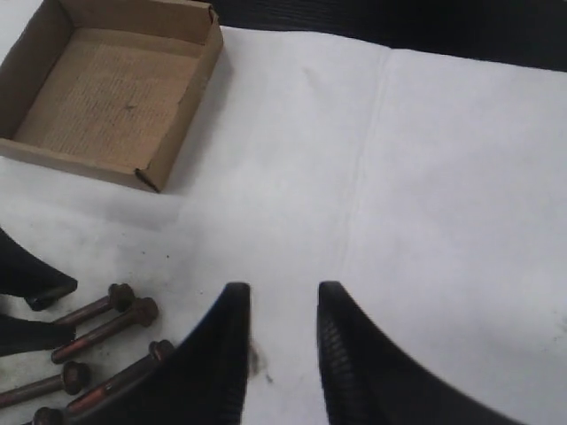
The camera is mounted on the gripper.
- distance camera the spot at pixel <60, 391>
- 28.7 centimetres
- Range to the bolts at <98, 312>?
- 29.5 centimetres
- How far away from the viewer does the cardboard box at <182, 116> sit?
- 33.6 centimetres
- Of the spot at pixel <134, 132> and the spot at pixel <313, 258>, which one is farther from the camera?
- the spot at pixel <134, 132>
